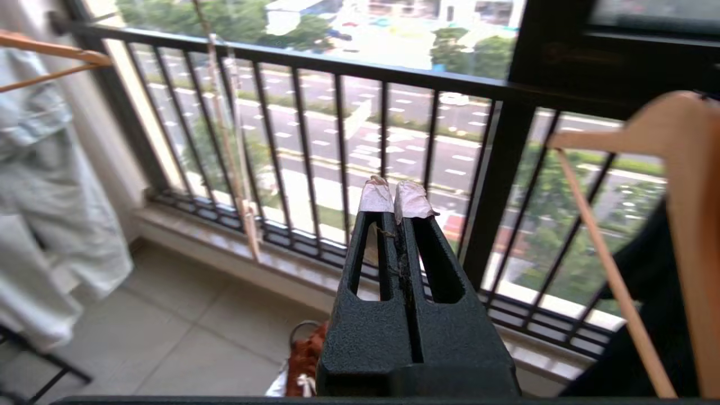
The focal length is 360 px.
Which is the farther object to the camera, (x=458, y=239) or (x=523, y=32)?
(x=458, y=239)

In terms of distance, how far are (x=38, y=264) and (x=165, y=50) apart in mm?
698

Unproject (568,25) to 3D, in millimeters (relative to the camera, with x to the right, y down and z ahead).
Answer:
(345, -298, 612)

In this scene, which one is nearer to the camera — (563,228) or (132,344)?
(563,228)

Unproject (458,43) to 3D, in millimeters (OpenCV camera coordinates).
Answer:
(187, -315, 723)

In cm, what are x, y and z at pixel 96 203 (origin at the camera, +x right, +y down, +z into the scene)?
(-81.4, 0.5, 109.6)

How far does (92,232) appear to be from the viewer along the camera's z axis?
110.4cm

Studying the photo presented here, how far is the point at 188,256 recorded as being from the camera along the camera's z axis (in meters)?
1.764

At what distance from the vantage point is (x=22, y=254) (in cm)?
93.7

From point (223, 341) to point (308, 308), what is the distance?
372 millimetres

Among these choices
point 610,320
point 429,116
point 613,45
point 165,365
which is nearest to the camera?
point 613,45

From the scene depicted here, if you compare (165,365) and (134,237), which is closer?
(165,365)

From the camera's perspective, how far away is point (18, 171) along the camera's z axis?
914 mm

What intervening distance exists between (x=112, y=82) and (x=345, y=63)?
1.054 m

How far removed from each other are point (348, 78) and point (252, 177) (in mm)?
607

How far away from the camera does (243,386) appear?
1372mm

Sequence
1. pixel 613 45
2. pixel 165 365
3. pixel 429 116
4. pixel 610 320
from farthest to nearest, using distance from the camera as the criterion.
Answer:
pixel 165 365 > pixel 610 320 > pixel 429 116 > pixel 613 45

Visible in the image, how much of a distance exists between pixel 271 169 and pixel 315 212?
20.8 centimetres

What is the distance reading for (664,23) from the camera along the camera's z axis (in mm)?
576

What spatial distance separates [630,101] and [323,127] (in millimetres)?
692

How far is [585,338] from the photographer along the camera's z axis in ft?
3.563

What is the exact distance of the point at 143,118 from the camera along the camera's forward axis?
1426mm

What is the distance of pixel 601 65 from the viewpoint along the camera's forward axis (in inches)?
24.56
